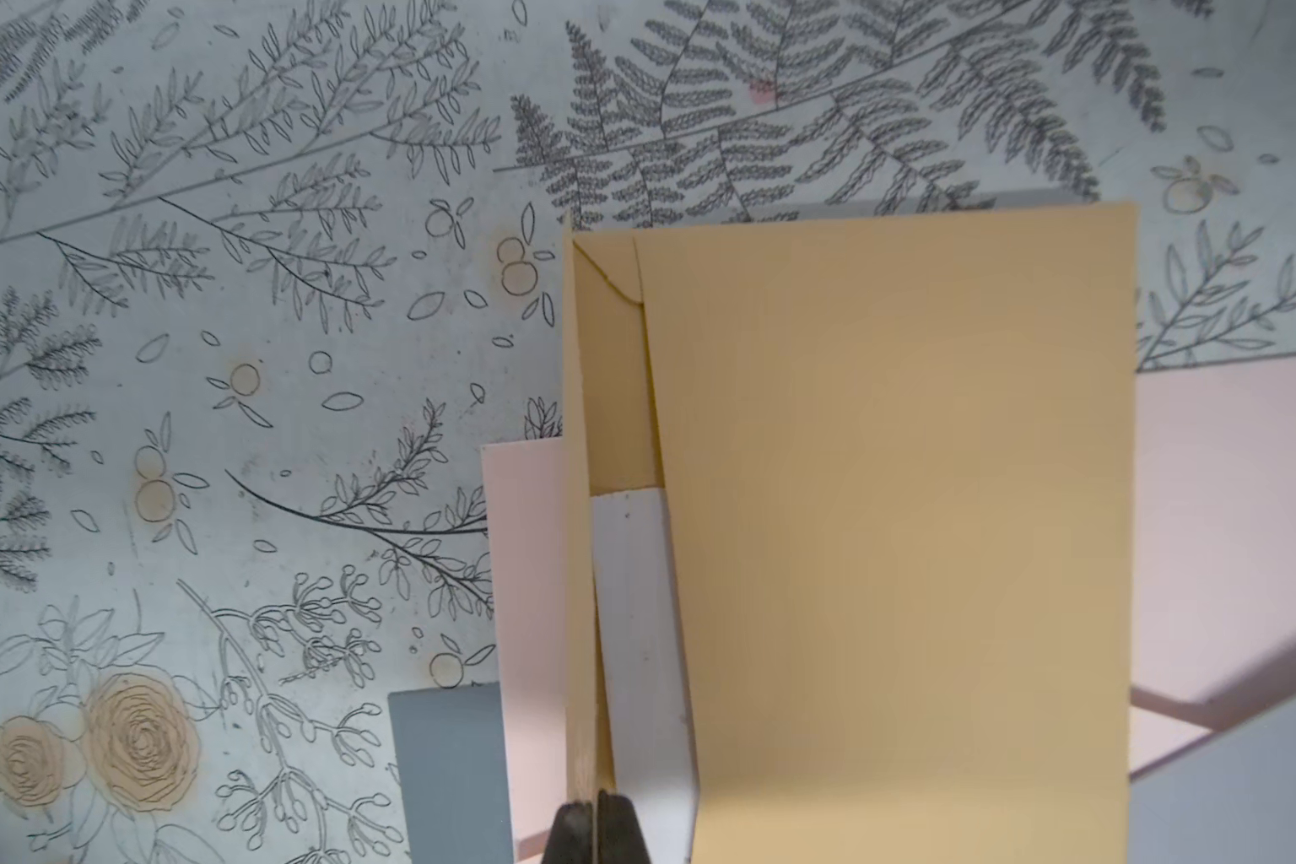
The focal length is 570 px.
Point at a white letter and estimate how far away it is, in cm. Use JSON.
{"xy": [642, 641], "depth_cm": 12.6}
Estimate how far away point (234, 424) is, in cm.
15.3
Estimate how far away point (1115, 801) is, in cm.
11.5
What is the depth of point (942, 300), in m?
0.117
